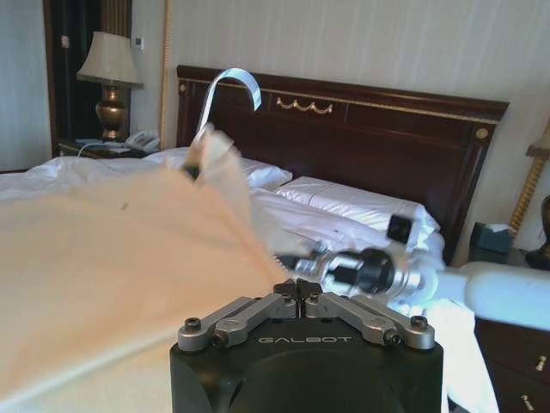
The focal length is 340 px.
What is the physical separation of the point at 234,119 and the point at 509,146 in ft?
4.97

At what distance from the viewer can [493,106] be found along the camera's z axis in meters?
1.49

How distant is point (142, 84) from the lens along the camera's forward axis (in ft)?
8.17

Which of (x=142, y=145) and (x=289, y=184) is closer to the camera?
(x=289, y=184)

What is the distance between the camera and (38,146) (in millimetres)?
3314

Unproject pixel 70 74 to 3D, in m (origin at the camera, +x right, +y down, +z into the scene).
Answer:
(-1.989, -1.319, 3.244)

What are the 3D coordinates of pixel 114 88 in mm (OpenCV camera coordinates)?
(-1167, -884, 2423)

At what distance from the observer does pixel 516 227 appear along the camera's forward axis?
1569 millimetres

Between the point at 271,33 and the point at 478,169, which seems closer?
the point at 478,169

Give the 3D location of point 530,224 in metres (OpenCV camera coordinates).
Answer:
(1.173, 0.061, 1.549)

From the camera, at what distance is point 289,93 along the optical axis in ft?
6.43

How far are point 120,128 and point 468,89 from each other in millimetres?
2291

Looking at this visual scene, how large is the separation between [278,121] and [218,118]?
45.2 cm

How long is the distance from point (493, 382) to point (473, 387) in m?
0.72

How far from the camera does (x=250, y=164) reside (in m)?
2.00

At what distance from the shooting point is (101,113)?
96.62 inches

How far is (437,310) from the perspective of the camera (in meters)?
0.82

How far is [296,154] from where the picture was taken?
2022 millimetres

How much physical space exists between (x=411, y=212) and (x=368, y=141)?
476mm

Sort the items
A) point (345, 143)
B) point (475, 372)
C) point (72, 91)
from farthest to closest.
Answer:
1. point (72, 91)
2. point (345, 143)
3. point (475, 372)

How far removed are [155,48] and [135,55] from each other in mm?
226

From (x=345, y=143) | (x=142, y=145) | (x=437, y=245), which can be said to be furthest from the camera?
(x=142, y=145)

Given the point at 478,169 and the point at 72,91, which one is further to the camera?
the point at 72,91
